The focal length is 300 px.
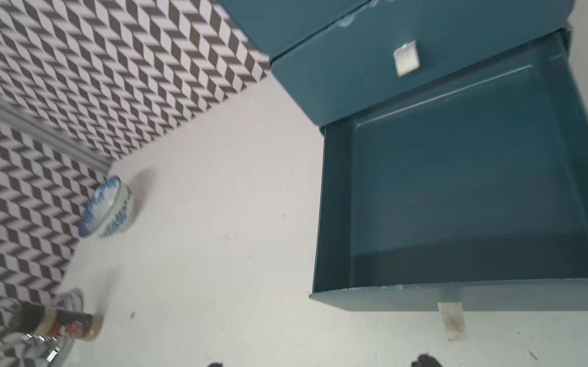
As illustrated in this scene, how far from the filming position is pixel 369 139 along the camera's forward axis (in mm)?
320

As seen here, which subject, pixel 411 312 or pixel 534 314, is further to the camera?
pixel 411 312

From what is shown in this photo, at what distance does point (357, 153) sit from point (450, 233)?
0.123m

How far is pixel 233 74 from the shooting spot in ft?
1.801

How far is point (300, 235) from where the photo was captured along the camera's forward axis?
32.6 cm

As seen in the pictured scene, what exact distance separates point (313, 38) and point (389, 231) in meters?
0.161

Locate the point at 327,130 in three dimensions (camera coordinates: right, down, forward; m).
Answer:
(0.033, -0.047, 0.293)

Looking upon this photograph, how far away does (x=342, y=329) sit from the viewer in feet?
0.835

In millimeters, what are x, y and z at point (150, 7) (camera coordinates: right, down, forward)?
(-217, -249, 466)

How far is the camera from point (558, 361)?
176 millimetres

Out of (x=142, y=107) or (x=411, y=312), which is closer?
(x=411, y=312)

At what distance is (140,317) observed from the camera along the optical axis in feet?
1.369

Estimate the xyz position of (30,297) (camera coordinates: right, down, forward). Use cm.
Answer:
(-56.5, 23.0, 63.0)

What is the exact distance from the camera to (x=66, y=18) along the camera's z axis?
49.0 cm

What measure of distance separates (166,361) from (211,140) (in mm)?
322

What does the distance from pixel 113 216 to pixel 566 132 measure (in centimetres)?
61.8

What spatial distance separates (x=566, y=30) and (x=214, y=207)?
1.311 ft

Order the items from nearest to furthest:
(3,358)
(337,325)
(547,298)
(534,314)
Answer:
(547,298)
(534,314)
(337,325)
(3,358)

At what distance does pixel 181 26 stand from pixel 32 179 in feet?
1.648

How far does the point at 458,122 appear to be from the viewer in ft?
0.887

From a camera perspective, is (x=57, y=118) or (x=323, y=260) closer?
(x=323, y=260)

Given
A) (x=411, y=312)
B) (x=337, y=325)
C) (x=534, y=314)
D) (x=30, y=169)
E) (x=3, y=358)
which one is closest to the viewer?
(x=534, y=314)

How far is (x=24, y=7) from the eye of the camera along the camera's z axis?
1.573 feet
